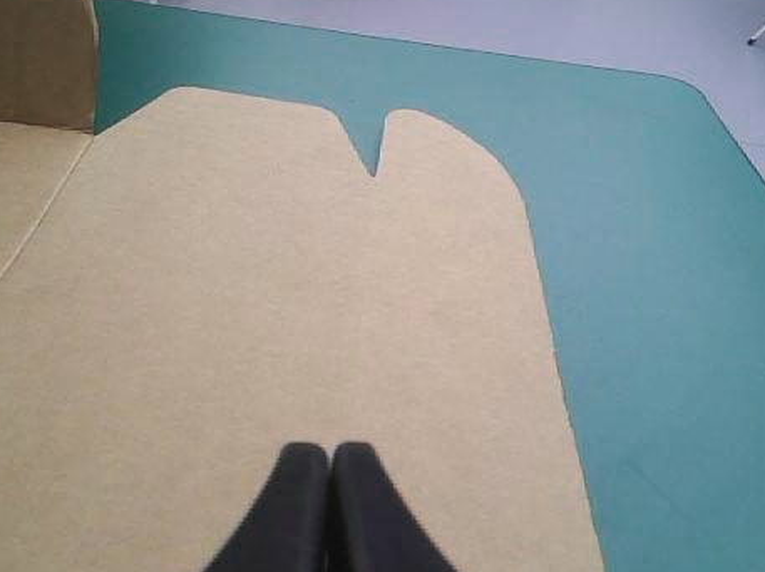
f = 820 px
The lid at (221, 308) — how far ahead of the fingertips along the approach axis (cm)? Counting only the direction the gripper points, the lid at (221, 308) is ahead of the jaw tips by 28.1 cm.
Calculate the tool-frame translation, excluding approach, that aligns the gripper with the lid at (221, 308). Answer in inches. To center the lid at (221, 308) on the tool axis, the gripper moves 2.0 in to the left and 3.4 in down.
